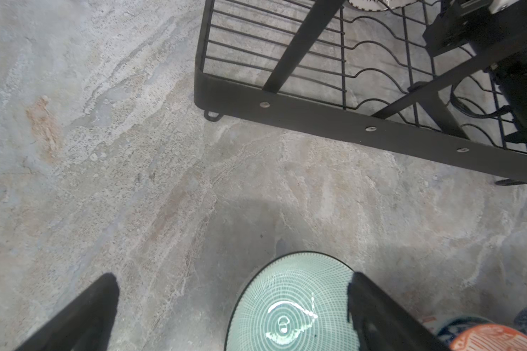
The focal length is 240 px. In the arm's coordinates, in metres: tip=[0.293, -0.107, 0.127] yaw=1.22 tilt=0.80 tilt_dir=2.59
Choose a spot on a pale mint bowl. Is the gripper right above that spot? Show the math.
Pale mint bowl: pixel (288, 310)
Where the gripper would land: (203, 257)
Error right in the picture: about 0.072 m
Error up in the picture: about -0.041 m
Picture right, in the arm's axes = (cos(yaw), sin(yaw)) = (cos(1.22), sin(1.22)) = (0.344, 0.939)
Picture up, in the arm's axes = (-sin(yaw), cos(yaw)) = (-0.939, 0.344)
Move = error right * picture right + error up * picture up = 0.072 * (0.344, 0.939) + (-0.041) * (-0.939, 0.344) = (0.063, 0.054) m
New position = tip + move = (0.293, -0.107) + (0.063, 0.054) = (0.356, -0.053) m
Distance to move = sqrt(0.063^2 + 0.054^2) = 0.083 m
Lined up (within 0.02 m)? 0.083 >= 0.02, so no
